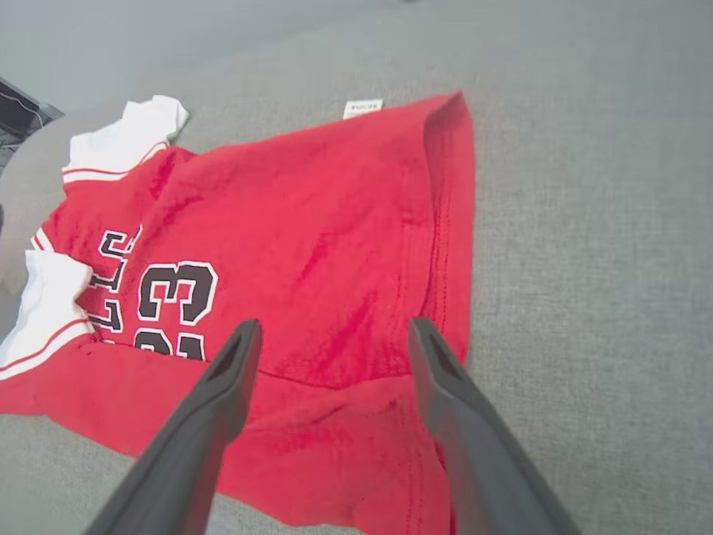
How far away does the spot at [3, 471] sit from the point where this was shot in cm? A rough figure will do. Close to 28 cm.
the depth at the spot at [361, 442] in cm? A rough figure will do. 16 cm.
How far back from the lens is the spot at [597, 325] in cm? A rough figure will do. The depth is 15 cm.
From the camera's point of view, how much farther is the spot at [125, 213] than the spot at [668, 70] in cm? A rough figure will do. I'd say 9 cm.
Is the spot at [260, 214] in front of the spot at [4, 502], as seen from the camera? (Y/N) Y
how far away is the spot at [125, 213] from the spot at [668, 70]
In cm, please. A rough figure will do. Close to 34 cm.
